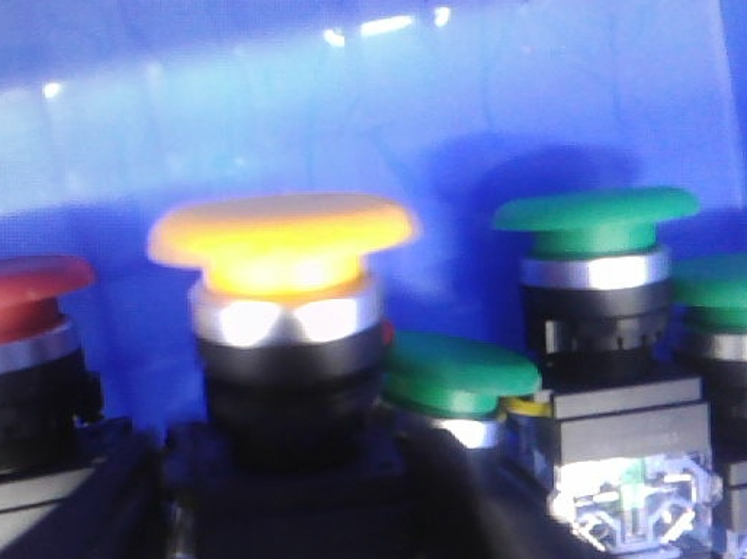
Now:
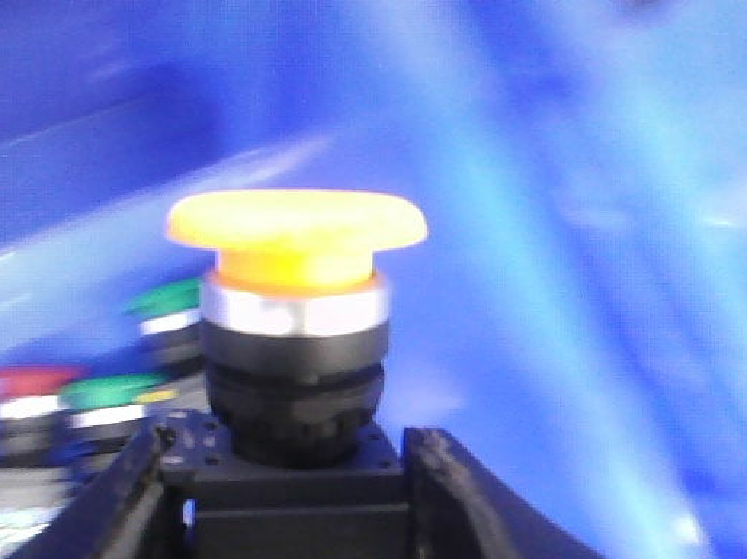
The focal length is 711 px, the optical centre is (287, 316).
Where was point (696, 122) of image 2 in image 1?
out of view
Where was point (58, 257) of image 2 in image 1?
[386, 74]
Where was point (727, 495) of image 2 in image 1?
out of view
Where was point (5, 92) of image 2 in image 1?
out of view
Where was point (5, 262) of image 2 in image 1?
[291, 59]
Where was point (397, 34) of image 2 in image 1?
out of view
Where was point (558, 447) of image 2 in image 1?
out of view
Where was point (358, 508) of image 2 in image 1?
moved
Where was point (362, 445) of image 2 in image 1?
on the gripper
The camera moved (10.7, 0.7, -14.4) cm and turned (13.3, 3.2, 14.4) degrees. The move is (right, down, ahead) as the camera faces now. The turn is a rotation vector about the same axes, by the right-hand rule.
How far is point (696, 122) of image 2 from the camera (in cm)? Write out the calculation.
In image 1: out of view, so can't triangulate
Depth ≈ 40.8 cm
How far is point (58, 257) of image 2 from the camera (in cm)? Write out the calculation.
In image 1: (386, 74)
Lens distortion: small
Without the rotation = (386, 74) rotated by (-13.3, -3.2, -14.4) degrees = (302, 236)
Shift in x = 302 − 58 = 244 px
Pixels from centre = 302 − 287 = 15 px
Depth = (focal length × move right − pixels from centre × move ahead) / shift = (711 × 10.7 − 15 × (-14.4)) / 244 = (7607.7 − (-216)) / 244 = 7823.7 / 244 = 32.1 cm
